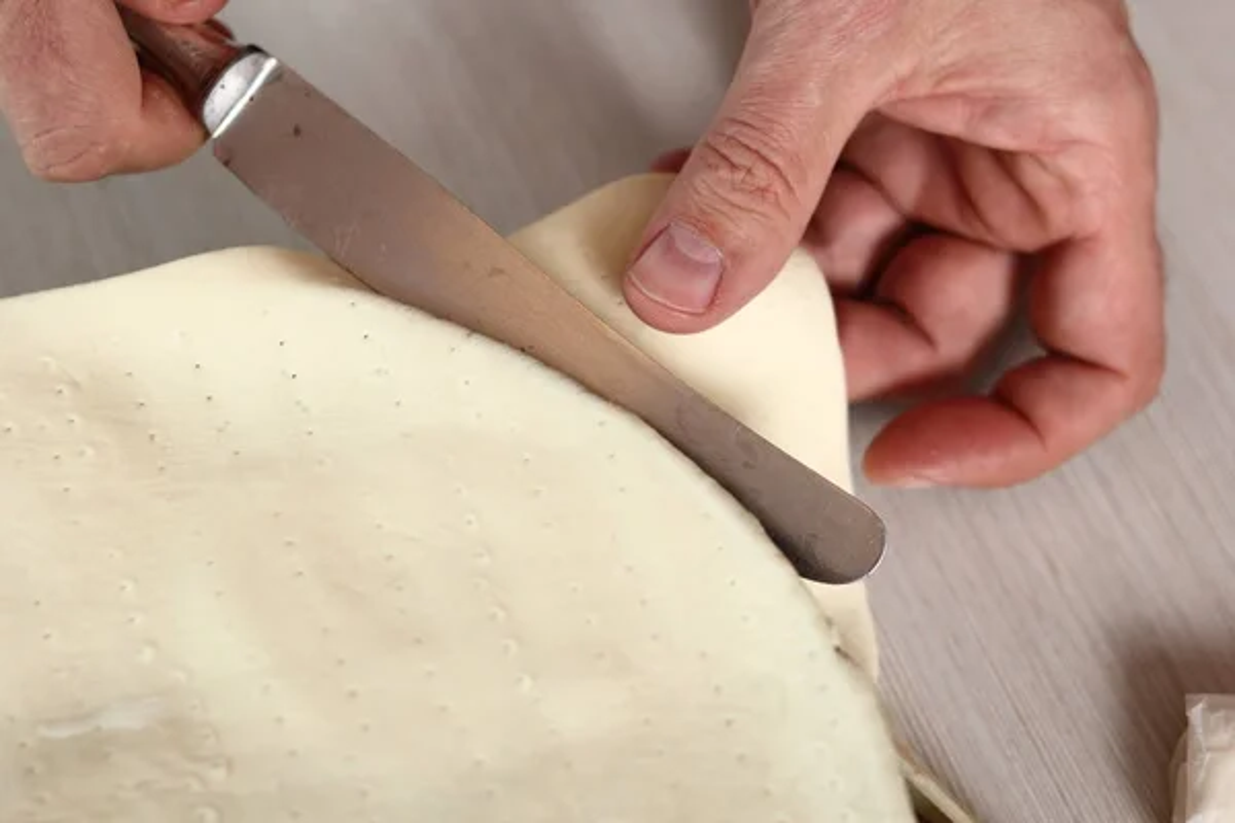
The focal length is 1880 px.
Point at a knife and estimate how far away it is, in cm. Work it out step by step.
Location: (480, 274)
Edges: (122, 15), (875, 564)
Span in pixels = sqrt((875 - 122)^2 + (564 - 15)^2) = 932 px
True span ≈ 16.8 cm
Distance from the camera = focal length * true span / span in pixels = 1880 * 16.8 / 932 = 33.9 cm
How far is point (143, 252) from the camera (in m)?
0.44
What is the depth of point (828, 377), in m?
0.36
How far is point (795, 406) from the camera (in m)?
0.36
